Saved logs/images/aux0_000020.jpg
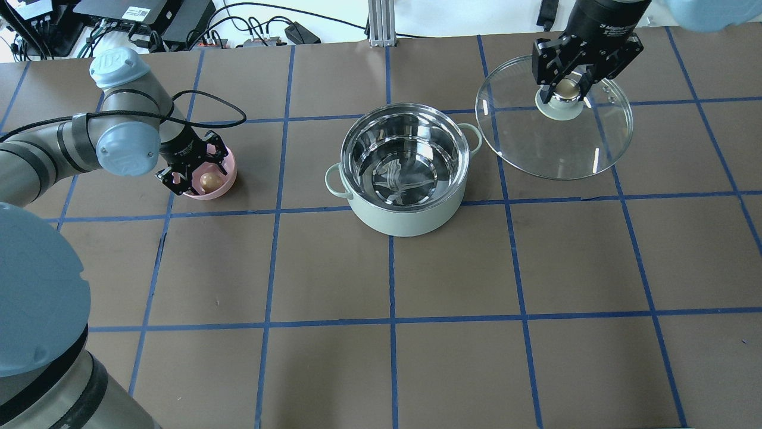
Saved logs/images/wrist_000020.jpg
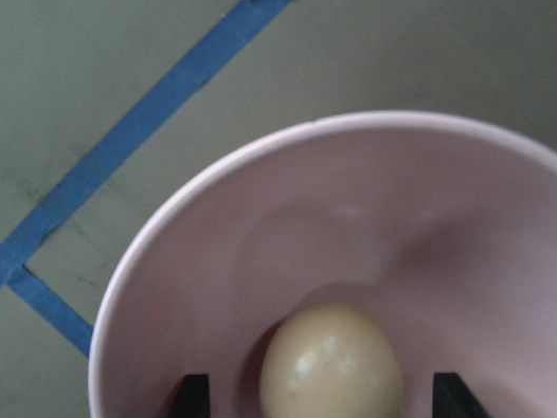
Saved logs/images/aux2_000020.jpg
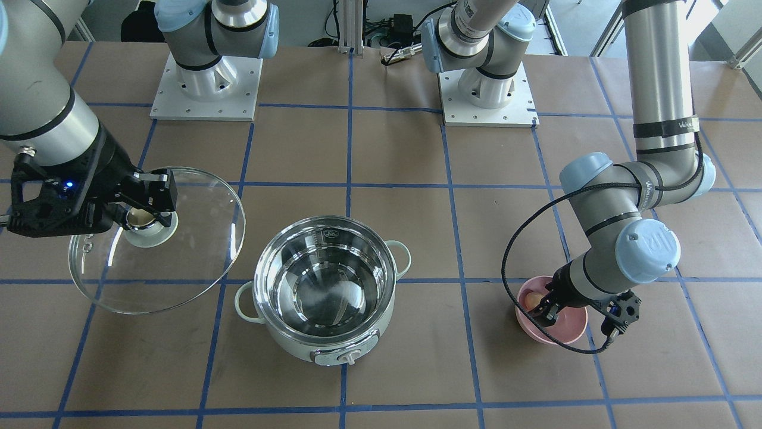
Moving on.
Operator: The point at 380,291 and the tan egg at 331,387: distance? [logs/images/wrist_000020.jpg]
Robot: About 3.9 cm apart.
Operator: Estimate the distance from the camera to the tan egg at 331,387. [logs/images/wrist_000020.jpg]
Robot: The camera is 13.1 cm from the tan egg at 331,387.
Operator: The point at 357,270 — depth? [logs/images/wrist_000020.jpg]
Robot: The point at 357,270 sits about 15.6 cm away.
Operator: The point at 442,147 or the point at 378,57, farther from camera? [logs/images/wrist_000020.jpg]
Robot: The point at 378,57 is the more distant one.
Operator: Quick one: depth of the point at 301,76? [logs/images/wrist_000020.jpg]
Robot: Depth: 14.9 cm.
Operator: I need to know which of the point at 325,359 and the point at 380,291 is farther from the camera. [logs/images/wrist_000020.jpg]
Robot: The point at 380,291 is further away.
